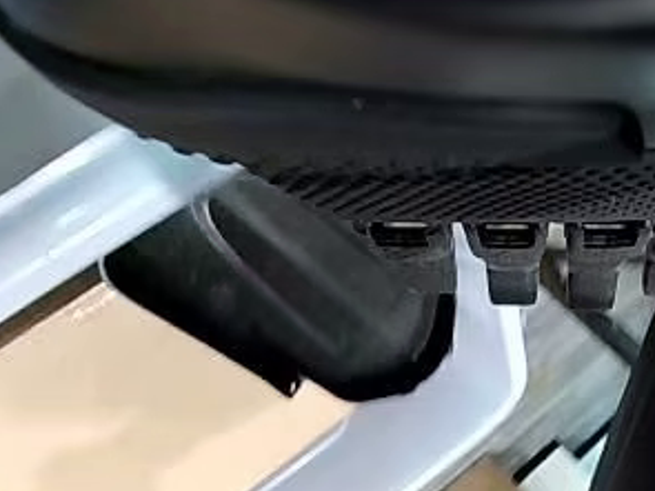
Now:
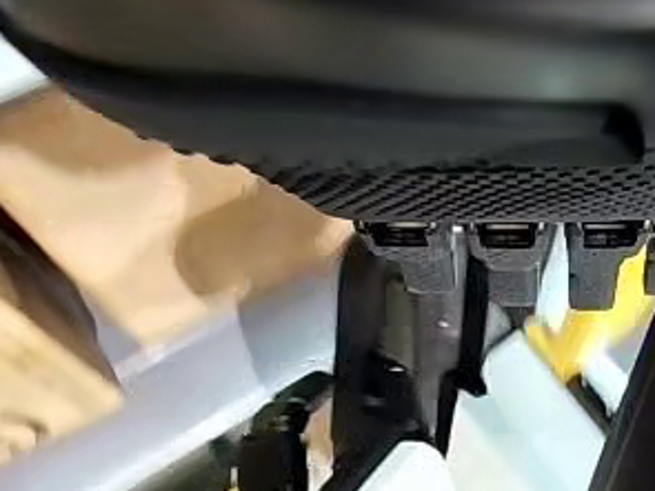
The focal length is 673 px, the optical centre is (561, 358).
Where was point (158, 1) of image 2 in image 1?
on the gripper
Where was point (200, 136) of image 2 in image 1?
on the gripper
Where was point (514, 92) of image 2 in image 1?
on the gripper
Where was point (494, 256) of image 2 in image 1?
on the gripper
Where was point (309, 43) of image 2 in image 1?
on the gripper
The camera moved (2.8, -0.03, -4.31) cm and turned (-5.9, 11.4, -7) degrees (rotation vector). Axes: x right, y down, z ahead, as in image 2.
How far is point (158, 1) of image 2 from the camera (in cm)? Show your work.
In image 1: it moves with the camera, so can't triangulate
Depth ≈ 4.8 cm
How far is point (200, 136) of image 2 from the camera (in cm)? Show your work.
In image 1: it moves with the camera, so can't triangulate
Depth ≈ 6.1 cm
